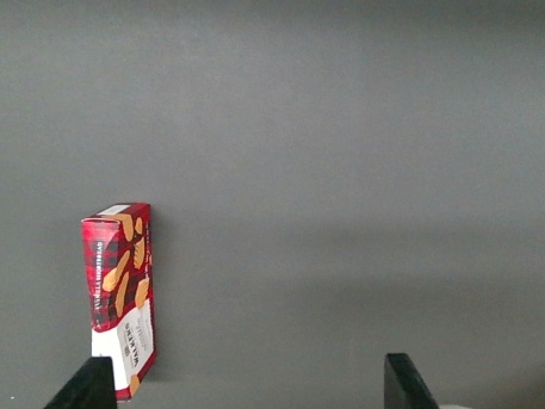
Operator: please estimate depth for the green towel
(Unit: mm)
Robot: Green towel not visible.
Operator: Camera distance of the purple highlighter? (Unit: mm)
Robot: Not in view.
